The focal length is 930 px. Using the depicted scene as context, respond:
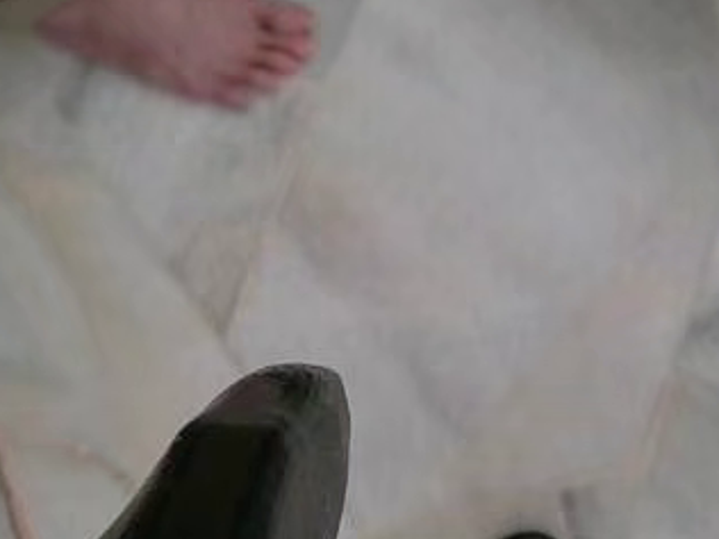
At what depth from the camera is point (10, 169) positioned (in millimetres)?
801

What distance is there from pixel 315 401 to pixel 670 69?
701mm

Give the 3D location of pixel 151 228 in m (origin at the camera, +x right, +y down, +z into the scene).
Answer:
(-0.162, -0.031, 0.761)

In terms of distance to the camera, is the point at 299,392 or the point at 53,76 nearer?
the point at 299,392

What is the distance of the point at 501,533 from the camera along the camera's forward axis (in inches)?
25.73

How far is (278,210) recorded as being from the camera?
746 mm

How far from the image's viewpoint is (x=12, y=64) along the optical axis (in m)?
0.828

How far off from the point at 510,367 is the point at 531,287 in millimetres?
63

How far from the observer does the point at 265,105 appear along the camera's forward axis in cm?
76.9

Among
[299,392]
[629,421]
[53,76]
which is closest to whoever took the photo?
[299,392]

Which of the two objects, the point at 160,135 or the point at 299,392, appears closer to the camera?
the point at 299,392

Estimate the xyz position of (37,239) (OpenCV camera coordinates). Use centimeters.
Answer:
(-25.4, -2.2, 77.8)

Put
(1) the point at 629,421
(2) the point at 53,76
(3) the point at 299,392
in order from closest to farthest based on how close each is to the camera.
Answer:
(3) the point at 299,392
(1) the point at 629,421
(2) the point at 53,76

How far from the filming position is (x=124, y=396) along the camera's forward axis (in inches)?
28.81

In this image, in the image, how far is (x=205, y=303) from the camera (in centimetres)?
73.8

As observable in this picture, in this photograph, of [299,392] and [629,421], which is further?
[629,421]

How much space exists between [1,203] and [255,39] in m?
0.247

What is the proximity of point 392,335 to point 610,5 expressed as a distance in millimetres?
320

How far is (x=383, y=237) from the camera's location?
0.725 meters

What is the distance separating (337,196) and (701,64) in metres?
0.307

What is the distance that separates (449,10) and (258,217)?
9.00 inches

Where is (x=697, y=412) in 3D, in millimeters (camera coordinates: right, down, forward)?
(248, 105, 652)

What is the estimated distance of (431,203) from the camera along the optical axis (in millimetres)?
725
